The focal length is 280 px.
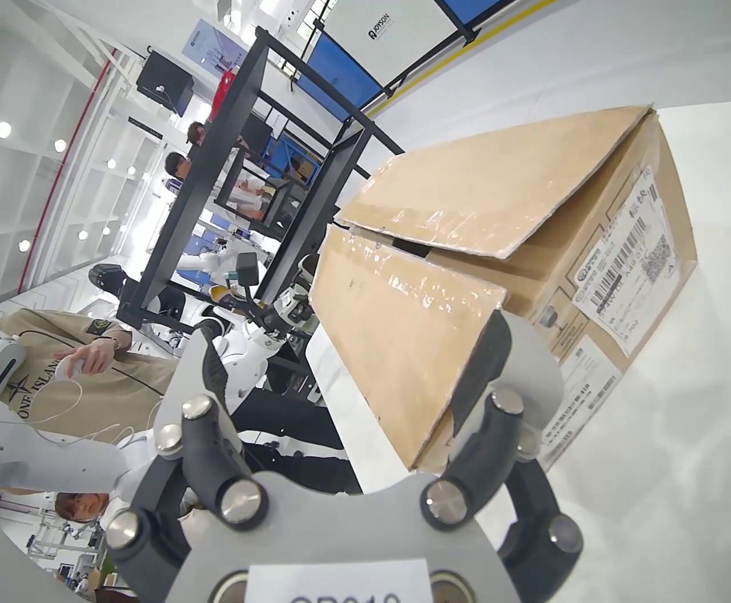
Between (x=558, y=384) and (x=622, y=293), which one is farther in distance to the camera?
(x=622, y=293)

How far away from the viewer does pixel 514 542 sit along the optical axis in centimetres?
6.6

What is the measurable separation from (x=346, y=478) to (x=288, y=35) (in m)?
5.443

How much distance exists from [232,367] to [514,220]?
460mm

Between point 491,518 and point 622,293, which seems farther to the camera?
point 491,518

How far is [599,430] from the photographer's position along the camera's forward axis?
22.0cm

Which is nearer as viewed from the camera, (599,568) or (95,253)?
(599,568)

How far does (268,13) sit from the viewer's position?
12.242ft

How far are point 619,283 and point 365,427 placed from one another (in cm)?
38.8

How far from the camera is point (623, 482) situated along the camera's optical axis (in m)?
0.195

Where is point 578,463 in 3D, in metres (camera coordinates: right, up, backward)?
(0.184, -0.139, -0.224)

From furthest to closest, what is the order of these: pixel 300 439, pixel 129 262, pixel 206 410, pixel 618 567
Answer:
pixel 129 262 > pixel 300 439 > pixel 618 567 > pixel 206 410

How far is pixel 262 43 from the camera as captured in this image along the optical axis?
622 mm

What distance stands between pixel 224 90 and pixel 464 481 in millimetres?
942

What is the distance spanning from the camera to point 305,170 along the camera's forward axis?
3874 mm

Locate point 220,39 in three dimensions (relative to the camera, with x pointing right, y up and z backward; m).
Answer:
(-1.625, 2.998, -2.914)

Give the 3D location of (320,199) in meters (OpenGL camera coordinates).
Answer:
(-0.141, 0.338, -0.927)

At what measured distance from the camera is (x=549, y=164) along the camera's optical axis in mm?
158

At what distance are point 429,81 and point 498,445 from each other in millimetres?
3346

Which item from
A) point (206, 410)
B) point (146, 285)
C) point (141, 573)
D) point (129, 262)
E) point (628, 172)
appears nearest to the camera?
point (141, 573)

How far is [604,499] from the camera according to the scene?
0.200m

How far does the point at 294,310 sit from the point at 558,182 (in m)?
0.393

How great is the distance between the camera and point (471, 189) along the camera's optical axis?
0.201m
